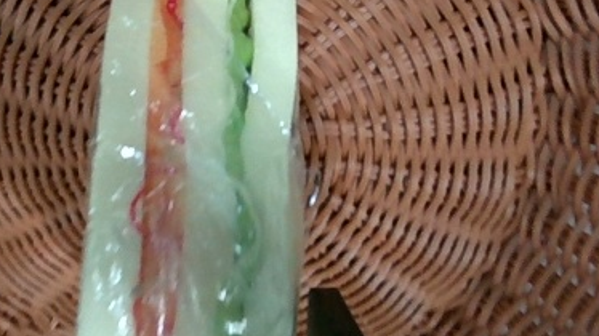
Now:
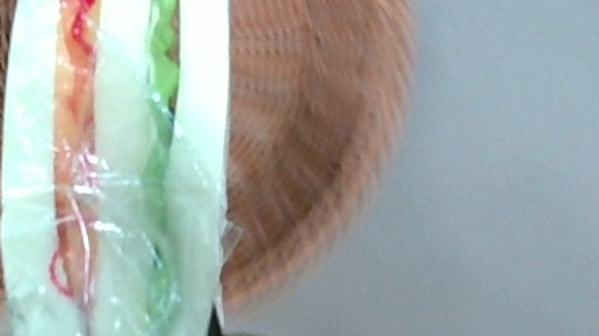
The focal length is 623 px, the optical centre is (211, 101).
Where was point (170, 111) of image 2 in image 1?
moved
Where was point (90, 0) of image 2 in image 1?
moved
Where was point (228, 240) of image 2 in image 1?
out of view
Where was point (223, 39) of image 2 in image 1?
moved
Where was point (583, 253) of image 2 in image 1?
out of view
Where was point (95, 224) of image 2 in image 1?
moved
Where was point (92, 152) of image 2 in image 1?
moved
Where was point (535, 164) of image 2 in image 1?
out of view
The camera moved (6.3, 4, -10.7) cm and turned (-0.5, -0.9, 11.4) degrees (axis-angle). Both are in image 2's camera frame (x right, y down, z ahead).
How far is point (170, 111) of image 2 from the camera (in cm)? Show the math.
In image 1: it moved, so can't triangulate
Depth by eye ~ 11.6 cm
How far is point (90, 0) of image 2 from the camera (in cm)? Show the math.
In image 1: it moved, so can't triangulate
Depth by eye ~ 12.0 cm
